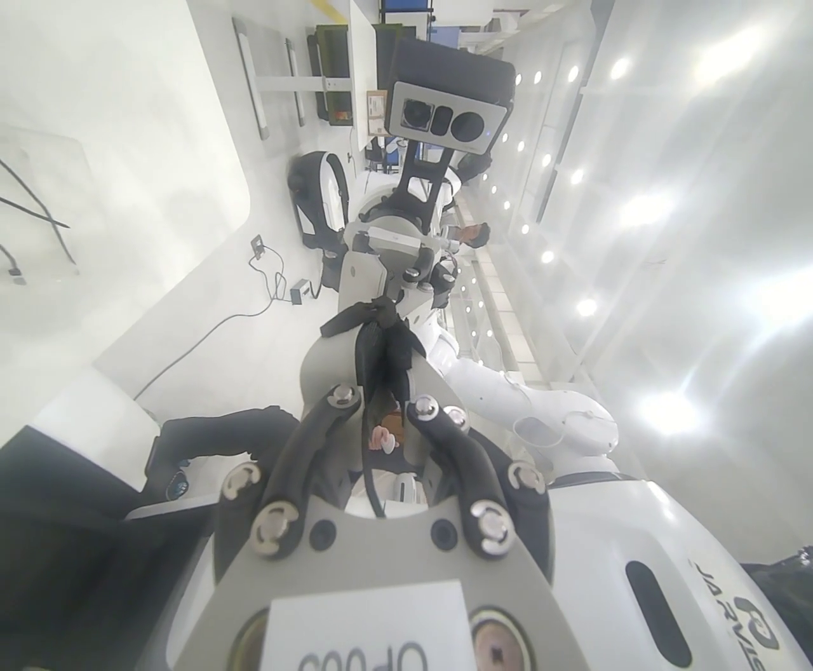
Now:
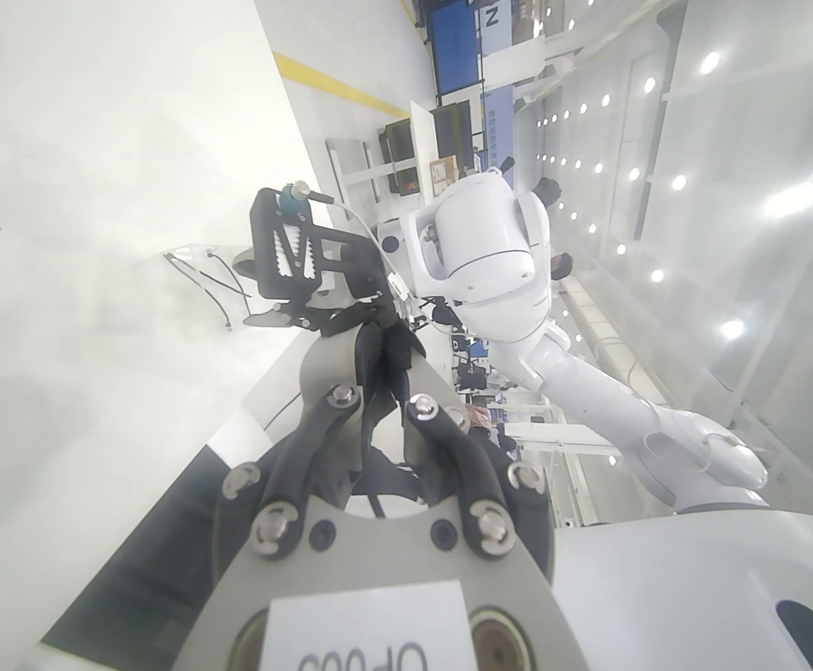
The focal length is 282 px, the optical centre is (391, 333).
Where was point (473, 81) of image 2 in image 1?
[422, 8]
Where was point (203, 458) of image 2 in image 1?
[28, 443]
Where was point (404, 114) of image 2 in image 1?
[340, 18]
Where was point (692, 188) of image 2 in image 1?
[585, 184]
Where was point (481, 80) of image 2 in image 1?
[430, 9]
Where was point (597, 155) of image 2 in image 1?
[522, 133]
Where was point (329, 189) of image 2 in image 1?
[236, 91]
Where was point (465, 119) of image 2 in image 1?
[409, 48]
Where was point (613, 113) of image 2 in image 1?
[541, 93]
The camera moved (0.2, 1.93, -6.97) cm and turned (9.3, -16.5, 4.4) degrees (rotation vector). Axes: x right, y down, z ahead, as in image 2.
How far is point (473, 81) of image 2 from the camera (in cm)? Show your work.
Same point in image 1: (422, 8)
Lens distortion: small
Without the rotation = (422, 8) rotated by (-9.3, 16.5, -4.4) degrees = (476, 80)
Disparity in x = 476 − 473 = 3 px, too small to triangulate
Estimated depth ≈ 480.5 cm
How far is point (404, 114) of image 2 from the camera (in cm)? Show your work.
Same point in image 1: (340, 18)
Lens distortion: small
Without the rotation = (340, 18) rotated by (-9.3, 16.5, -4.4) degrees = (405, 111)
Disparity in y = 111 − 114 = -3 px, too small to triangulate
Estimated depth ≈ 344.7 cm
